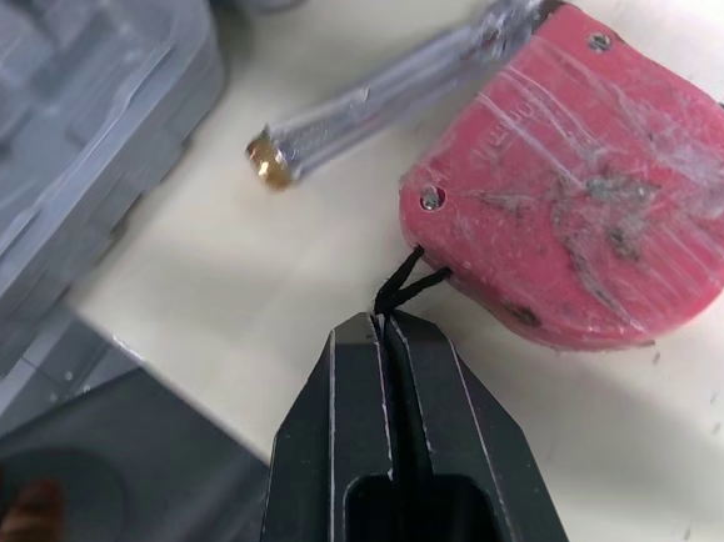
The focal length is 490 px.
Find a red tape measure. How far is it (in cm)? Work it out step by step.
Location: (568, 187)
Opposite edges: (475, 96), (712, 302)
Span in pixels = sqrt((712 - 475)^2 + (302 - 96)^2) = 314 px
Physical span: about 5.4 cm
Distance = focal length * physical span / span in pixels = 490 * 5.4 / 314 = 8.4 cm
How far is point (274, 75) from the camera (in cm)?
11.2
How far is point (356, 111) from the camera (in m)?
0.11
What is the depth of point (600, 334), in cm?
8.1
